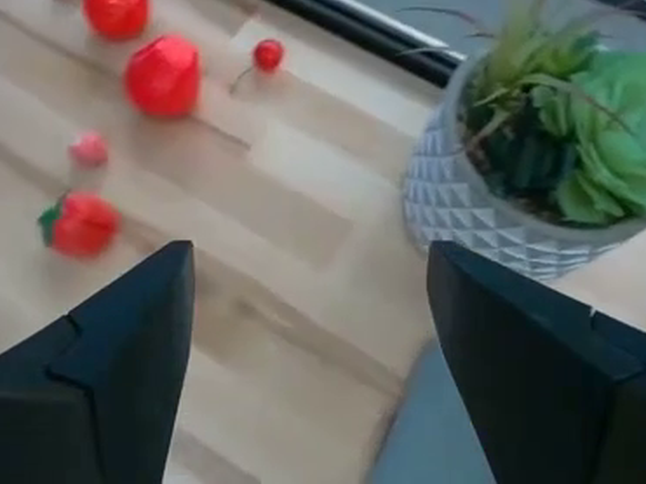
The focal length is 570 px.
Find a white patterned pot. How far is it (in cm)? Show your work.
Location: (455, 213)
Edge pixels: (424, 130), (569, 269)
Apparent size = sqrt((569 - 424)^2 + (269 - 130)^2) = 201 px
True size: about 11.1 cm
Distance = focal length * true size / apparent size = 570 * 11.1 / 201 = 31.5 cm
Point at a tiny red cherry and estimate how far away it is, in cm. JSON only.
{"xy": [269, 49], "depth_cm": 45.5}
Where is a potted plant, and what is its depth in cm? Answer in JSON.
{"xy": [571, 152], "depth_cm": 26.7}
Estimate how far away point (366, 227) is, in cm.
41.4
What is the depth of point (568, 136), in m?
0.269
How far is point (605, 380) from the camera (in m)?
0.061
